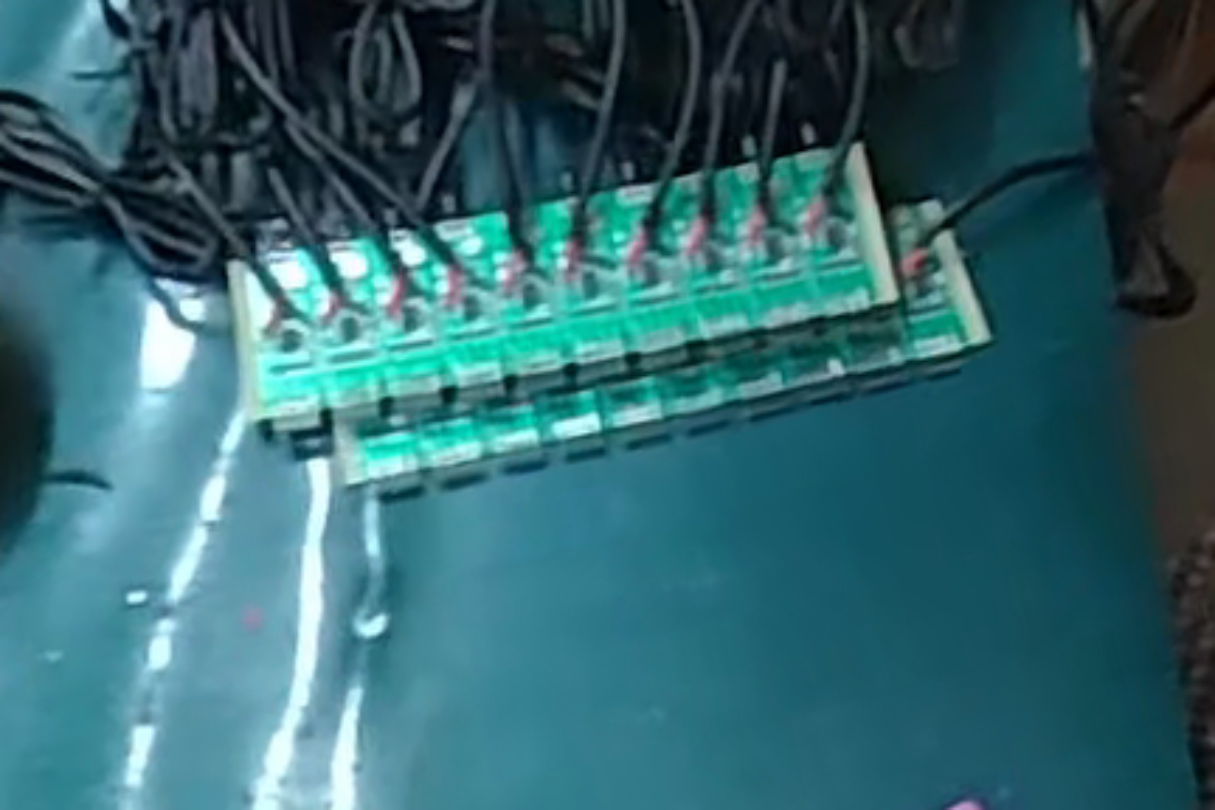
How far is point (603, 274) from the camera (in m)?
0.436
